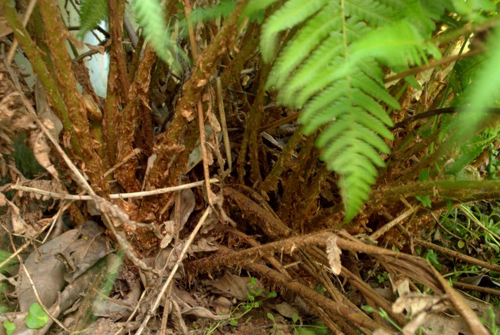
How wide is the curled dry leaf seen at [42, 152] from the gripper's point of view, in millimetres? Approx. 14 millimetres.
How far is the curled dry leaf seen at [42, 152] from the thin dry stick seen at [82, 180], in millimetres? Approx. 39 millimetres.
Sanity check: how long is the curled dry leaf seen at [42, 152] really, in millimetres? Approx. 44 millimetres.
Set the gripper width for the thin dry stick seen at [82, 180]: how wide is it, in millimetres? Approx. 7 millimetres.
